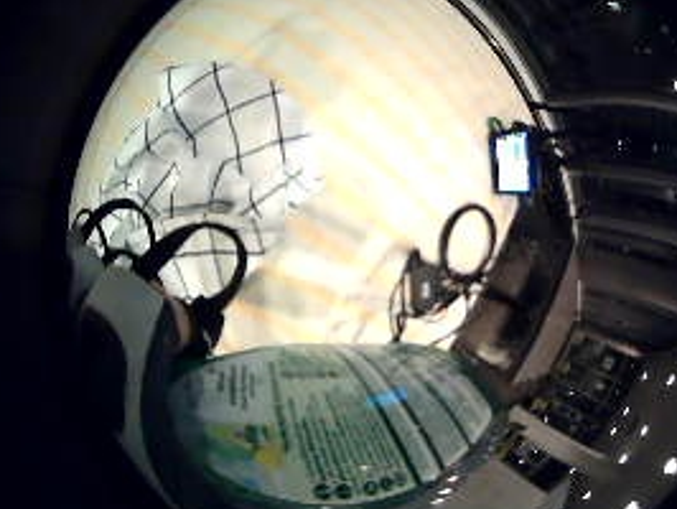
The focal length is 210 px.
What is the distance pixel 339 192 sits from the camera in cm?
24.8

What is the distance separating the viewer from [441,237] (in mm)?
291

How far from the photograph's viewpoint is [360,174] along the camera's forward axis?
24.8cm

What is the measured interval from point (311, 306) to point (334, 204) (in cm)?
13.3

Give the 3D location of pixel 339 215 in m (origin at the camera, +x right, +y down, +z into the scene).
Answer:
(0.001, -0.048, 0.255)

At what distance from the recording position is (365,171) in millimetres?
248

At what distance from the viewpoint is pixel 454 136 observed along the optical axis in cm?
25.8

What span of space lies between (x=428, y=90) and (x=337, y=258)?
0.943 ft

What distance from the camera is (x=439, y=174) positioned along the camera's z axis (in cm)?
27.0

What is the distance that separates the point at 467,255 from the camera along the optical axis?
1.038 ft

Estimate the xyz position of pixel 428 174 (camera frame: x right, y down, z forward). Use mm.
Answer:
(126, -117, 267)

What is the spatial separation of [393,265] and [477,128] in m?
0.285

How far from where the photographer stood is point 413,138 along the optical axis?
0.249 metres

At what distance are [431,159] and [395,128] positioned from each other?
71 mm

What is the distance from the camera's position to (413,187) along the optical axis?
0.267 m

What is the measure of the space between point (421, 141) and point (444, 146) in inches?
1.70

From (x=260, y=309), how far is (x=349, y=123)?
0.844ft

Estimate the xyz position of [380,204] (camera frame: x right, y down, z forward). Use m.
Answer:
(0.053, -0.065, 0.263)
